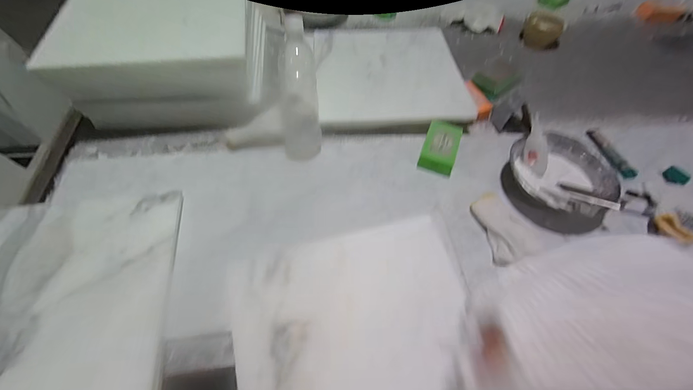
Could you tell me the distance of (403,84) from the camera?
2.059 feet

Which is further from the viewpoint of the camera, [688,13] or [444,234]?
[688,13]

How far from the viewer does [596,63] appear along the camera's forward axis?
0.77 m

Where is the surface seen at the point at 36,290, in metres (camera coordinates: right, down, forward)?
(-0.385, 0.118, 0.382)

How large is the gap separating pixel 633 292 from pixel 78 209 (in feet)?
2.69

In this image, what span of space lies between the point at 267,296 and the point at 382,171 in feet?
0.90

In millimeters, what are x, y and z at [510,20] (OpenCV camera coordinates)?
(459, -490, 860)

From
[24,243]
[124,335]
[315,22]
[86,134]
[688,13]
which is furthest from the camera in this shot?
[688,13]

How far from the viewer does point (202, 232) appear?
0.45 meters

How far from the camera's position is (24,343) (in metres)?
0.35

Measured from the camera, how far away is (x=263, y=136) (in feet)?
1.82

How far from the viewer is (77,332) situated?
1.186 feet

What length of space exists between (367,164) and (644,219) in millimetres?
464

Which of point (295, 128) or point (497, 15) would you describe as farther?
point (497, 15)

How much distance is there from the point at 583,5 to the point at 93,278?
4.363ft

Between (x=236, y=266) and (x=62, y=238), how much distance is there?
237 millimetres

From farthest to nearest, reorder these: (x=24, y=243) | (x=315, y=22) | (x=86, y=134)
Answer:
(x=315, y=22), (x=86, y=134), (x=24, y=243)

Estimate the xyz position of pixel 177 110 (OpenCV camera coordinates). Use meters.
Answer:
(-0.342, -0.170, 0.622)

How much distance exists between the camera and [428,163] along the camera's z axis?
53.3 centimetres

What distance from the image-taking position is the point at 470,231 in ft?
1.56

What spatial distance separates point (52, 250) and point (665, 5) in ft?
5.10

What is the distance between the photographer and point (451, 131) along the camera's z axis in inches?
21.69

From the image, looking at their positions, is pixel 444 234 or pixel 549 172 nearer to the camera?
pixel 444 234
